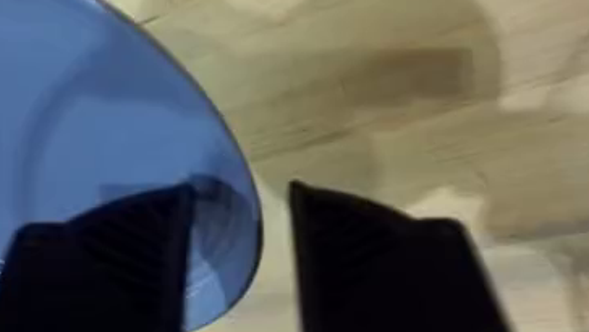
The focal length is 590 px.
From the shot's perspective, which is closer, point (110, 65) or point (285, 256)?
point (110, 65)

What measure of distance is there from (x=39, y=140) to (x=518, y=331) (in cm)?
31.7

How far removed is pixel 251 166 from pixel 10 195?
0.780 feet

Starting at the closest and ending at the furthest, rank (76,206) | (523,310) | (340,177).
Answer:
(76,206), (523,310), (340,177)

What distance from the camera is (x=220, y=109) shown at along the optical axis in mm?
459

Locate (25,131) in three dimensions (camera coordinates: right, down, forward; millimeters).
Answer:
(-100, -12, 210)

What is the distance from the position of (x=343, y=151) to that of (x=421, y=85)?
0.070 meters

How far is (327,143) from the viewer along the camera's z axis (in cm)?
42.8

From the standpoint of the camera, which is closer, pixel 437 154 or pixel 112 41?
pixel 112 41

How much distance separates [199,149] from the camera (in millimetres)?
186

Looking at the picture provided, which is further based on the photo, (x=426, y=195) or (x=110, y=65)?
(x=426, y=195)

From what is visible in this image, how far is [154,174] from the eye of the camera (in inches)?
8.00

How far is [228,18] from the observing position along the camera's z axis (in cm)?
44.7

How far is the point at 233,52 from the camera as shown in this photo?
450mm

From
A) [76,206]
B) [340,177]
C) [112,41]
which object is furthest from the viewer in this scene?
[340,177]

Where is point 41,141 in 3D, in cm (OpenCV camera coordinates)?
(-9.4, -0.9, 21.1)

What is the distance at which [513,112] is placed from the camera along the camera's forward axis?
1.236 ft

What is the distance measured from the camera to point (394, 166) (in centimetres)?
41.0

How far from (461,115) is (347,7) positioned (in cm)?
10.6

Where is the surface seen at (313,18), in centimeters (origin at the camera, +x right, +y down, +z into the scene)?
(1.3, -10.5, 42.0)

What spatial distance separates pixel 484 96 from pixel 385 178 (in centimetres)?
8.3

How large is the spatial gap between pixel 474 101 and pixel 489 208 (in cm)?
6.8

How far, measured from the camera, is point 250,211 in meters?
0.180
